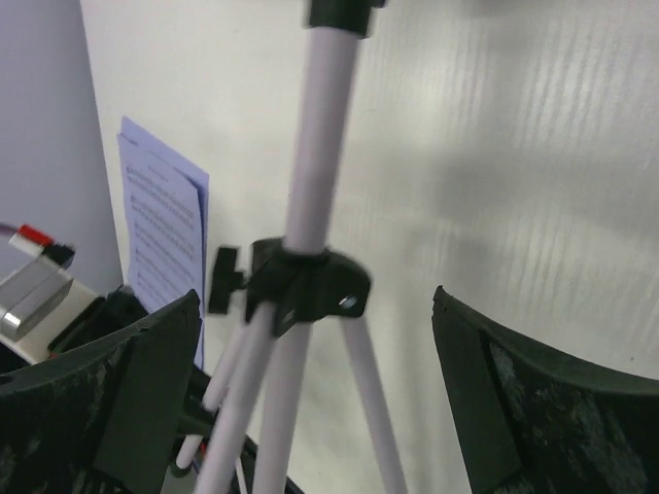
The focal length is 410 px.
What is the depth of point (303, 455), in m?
0.402
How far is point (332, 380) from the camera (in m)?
0.338
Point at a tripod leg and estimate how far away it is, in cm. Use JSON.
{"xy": [228, 437], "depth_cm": 15.7}
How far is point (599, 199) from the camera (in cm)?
17.3
